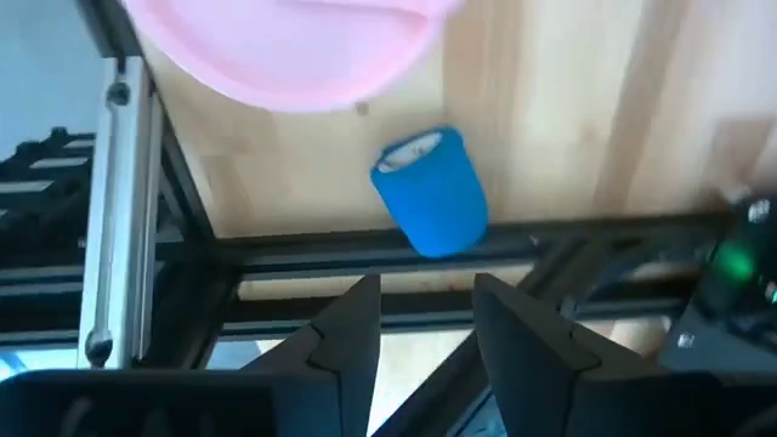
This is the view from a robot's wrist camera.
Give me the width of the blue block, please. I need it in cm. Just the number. 4.8
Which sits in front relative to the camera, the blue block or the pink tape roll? pink tape roll
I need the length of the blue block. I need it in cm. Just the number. 6.7
